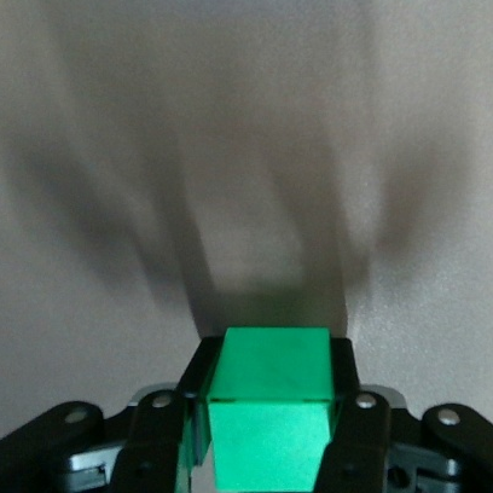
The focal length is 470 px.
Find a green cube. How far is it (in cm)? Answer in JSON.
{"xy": [271, 395], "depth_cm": 12.2}
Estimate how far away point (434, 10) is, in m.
0.117
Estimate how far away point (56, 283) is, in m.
0.155
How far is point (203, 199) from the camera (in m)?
0.140
